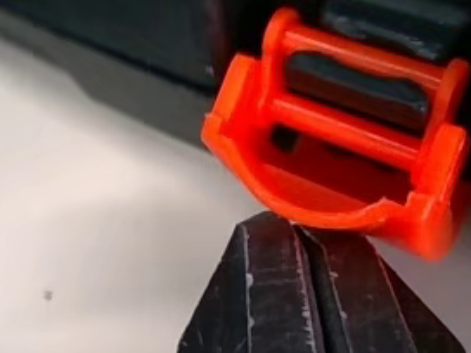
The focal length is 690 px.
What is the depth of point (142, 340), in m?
0.113
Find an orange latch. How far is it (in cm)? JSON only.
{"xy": [345, 137], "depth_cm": 7.9}
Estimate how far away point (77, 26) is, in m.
0.099
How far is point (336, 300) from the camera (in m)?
0.074
